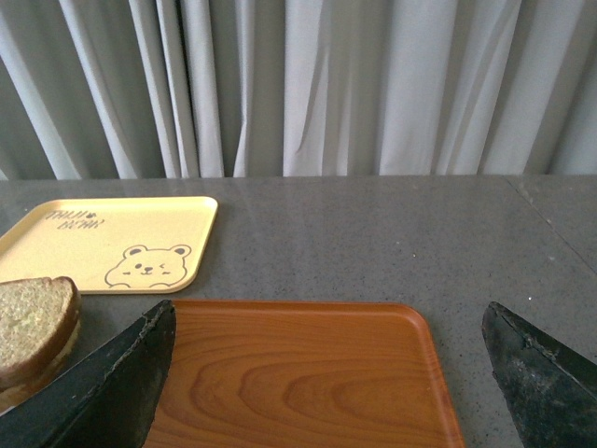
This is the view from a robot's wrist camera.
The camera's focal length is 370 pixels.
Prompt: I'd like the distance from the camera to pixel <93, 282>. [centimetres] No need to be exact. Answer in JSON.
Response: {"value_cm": 47}

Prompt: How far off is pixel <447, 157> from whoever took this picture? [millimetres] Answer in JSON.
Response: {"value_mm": 676}

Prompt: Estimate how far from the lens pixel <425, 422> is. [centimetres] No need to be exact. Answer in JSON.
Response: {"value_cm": 31}

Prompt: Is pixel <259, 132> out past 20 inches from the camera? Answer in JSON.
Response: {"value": true}

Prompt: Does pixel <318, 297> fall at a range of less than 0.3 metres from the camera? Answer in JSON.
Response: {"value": false}

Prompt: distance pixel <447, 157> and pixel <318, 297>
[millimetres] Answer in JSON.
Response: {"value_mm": 400}

